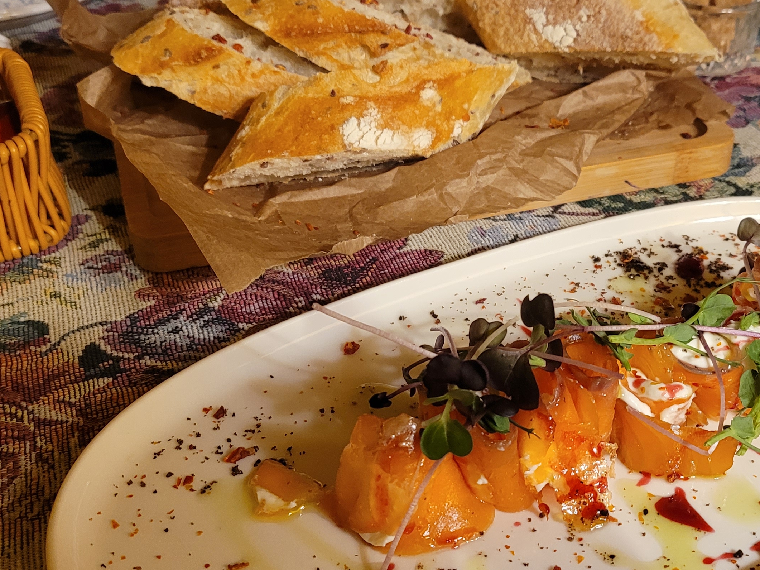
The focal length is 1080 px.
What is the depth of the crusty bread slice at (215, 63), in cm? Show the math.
Edges: (112, 50), (320, 71)
Actual size ~ 8.3 cm
Size in the image = sqrt((320 - 112)**2 + (71 - 50)**2) = 209 px
Distance = focal length * actual size / size in the image = 1080 * 8.3 / 209 = 42.9 cm
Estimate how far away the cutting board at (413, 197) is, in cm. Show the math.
Edges: (88, 127), (733, 131)
Actual size ~ 26.4 cm
Size in the image = sqrt((733 - 88)**2 + (131 - 127)**2) = 645 px
Distance = focal length * actual size / size in the image = 1080 * 26.4 / 645 = 44.2 cm
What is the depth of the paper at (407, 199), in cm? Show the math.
Edges: (84, 123), (730, 135)
Actual size ~ 26.5 cm
Size in the image = sqrt((730 - 84)**2 + (135 - 123)**2) = 646 px
Distance = focal length * actual size / size in the image = 1080 * 26.5 / 646 = 44.3 cm
